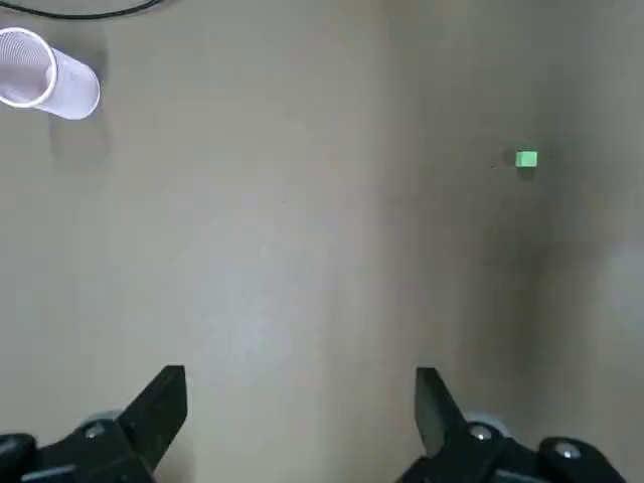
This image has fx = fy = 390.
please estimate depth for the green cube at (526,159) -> 54.2 cm from the camera.
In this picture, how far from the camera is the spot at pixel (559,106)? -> It's 54.6 cm away.
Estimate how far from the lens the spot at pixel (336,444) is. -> It's 62.1 cm away.
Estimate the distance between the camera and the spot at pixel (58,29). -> 57.2 cm or so.
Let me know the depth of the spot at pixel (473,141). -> Estimated at 55.7 cm.
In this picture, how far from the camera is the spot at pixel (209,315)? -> Approximately 60.5 cm.
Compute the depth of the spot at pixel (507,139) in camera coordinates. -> Approximately 55.4 cm.
